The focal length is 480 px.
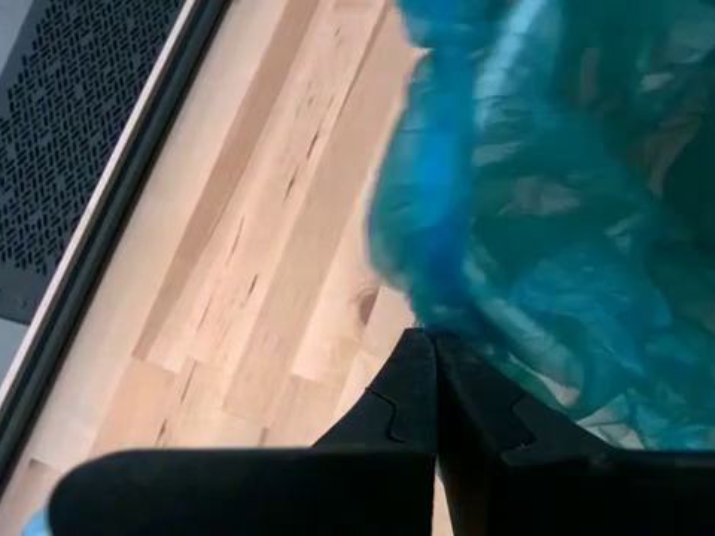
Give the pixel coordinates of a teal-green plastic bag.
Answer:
(627, 222)

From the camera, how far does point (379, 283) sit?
1.289ft

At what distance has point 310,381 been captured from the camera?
0.39m

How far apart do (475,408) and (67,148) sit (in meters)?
0.76

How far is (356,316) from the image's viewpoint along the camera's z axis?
0.39 m

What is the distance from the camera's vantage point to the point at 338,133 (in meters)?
0.42

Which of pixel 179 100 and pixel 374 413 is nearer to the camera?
pixel 374 413

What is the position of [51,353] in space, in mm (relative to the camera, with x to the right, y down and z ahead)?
(-251, 71, 412)

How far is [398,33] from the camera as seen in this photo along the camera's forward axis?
1.429ft

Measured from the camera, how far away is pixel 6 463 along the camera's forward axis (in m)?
0.40

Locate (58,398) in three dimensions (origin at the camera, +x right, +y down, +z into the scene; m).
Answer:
(-0.245, 0.107, 0.411)

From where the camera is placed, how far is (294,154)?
1.398 feet

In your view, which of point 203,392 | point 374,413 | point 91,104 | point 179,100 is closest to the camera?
point 374,413

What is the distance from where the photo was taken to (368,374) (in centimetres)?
38.0

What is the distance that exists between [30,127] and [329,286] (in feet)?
1.86

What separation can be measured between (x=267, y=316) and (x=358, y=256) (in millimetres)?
89

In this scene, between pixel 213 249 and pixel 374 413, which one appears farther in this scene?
pixel 213 249

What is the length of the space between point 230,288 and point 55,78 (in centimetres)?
52.4
